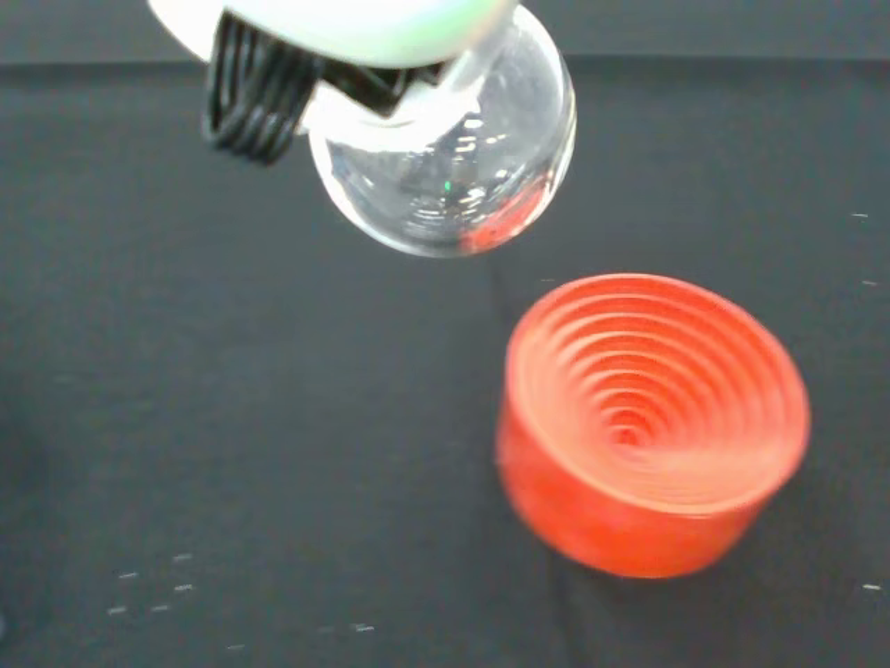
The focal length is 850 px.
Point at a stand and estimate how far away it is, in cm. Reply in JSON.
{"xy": [652, 419], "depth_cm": 31.4}
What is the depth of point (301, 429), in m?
0.319
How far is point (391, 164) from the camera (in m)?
0.176
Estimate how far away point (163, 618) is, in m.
0.273
